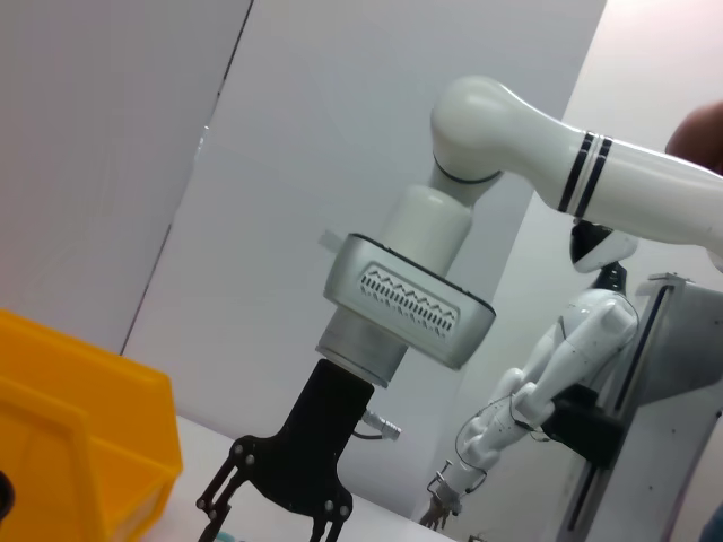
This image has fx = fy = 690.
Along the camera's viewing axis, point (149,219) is 84.8 centimetres out.
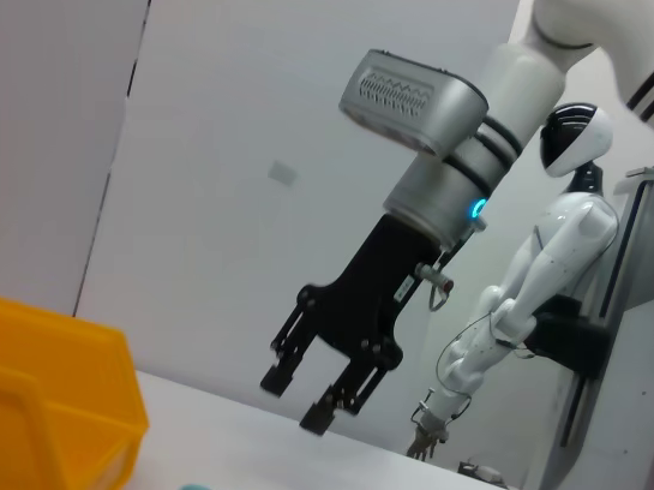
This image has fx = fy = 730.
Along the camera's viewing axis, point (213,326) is 84.5 centimetres out.
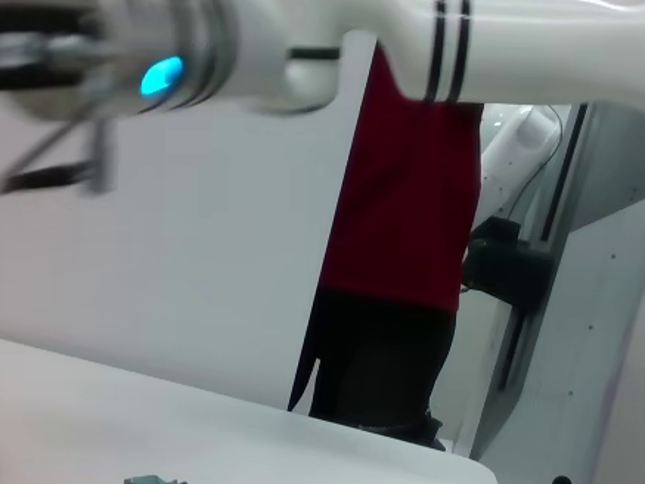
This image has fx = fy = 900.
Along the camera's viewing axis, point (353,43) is 83.4 centimetres out.
